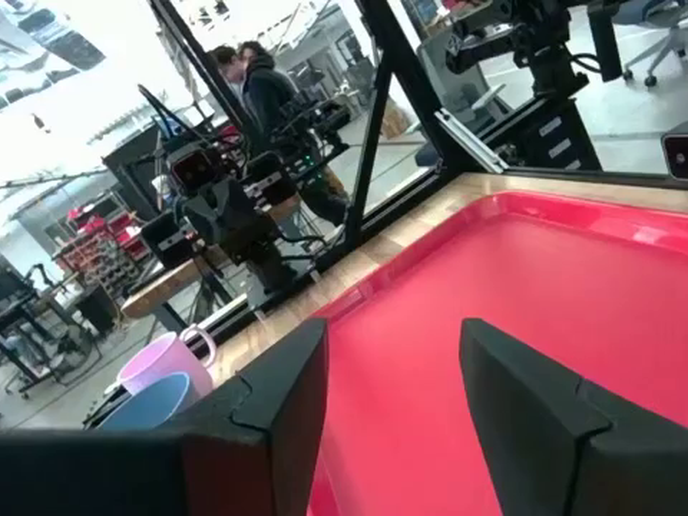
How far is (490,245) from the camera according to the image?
51.4 centimetres

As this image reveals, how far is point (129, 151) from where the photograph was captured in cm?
348.3

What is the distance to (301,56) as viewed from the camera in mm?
4832

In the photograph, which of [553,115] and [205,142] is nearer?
[205,142]

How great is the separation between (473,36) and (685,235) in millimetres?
708

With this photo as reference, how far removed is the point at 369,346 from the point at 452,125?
0.421m

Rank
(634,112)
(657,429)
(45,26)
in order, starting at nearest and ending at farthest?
1. (657,429)
2. (634,112)
3. (45,26)

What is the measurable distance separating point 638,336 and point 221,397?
1.035 ft

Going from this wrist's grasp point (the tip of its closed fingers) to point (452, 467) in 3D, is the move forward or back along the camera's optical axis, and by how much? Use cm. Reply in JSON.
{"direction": "forward", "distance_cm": 18.9}

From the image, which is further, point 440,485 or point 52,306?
point 52,306

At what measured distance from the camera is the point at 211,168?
583mm

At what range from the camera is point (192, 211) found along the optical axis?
55.1 centimetres

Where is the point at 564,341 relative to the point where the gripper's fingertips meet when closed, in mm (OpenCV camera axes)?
(148, 42, 225)

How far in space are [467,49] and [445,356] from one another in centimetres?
72.5

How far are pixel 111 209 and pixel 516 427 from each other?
5.376 meters

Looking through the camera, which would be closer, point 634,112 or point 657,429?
point 657,429

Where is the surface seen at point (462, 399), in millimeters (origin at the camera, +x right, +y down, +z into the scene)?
(89, 106, 345)

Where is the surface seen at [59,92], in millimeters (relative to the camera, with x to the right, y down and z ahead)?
(-2812, -1638, 4649)

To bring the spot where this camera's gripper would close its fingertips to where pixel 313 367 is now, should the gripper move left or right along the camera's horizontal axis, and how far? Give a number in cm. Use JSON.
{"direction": "left", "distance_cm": 1.9}

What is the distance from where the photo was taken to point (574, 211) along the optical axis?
0.447 meters

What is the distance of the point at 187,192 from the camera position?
22.81 inches

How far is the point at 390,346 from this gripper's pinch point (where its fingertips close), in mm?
360

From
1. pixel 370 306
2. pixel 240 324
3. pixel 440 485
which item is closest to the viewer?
pixel 440 485

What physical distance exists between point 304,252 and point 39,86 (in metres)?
5.002

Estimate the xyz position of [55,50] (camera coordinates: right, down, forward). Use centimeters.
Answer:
(-278.7, -200.2, 454.0)

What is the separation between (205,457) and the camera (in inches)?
1.70

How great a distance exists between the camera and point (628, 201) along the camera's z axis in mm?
435
